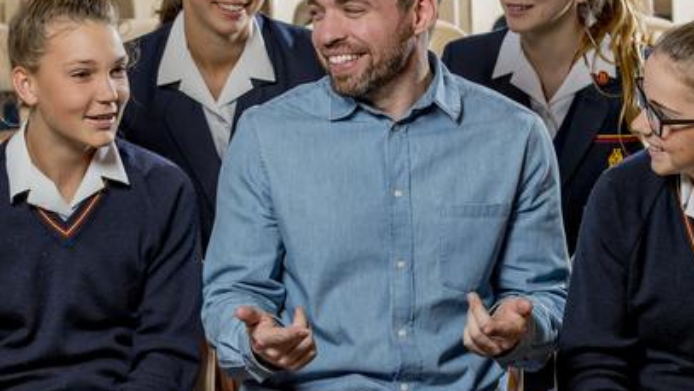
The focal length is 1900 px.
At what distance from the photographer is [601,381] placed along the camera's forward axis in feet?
8.81

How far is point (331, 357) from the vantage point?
109 inches

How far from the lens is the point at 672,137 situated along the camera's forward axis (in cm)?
264

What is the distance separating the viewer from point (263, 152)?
2805 mm

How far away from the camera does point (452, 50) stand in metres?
3.62

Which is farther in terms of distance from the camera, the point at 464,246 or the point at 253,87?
the point at 253,87

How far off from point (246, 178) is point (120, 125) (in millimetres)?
727

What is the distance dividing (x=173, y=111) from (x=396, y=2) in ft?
2.52

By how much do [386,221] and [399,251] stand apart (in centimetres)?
5

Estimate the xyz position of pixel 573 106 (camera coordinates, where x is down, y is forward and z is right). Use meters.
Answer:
(-0.16, 3.42, 0.41)

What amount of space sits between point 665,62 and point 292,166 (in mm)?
561

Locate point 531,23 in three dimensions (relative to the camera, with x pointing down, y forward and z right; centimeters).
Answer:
(-31, 345, 33)

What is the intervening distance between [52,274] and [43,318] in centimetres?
7

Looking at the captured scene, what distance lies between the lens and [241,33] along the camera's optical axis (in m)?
3.49

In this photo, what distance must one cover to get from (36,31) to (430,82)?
65 cm

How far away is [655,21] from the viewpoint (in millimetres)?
4100

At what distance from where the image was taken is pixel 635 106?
3.31 m

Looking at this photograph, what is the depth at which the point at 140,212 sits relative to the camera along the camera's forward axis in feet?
9.67

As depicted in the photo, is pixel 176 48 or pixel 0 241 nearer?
pixel 0 241

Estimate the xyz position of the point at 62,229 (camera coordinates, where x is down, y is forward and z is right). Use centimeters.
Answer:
(5, 293, -44)

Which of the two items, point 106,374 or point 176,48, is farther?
point 176,48
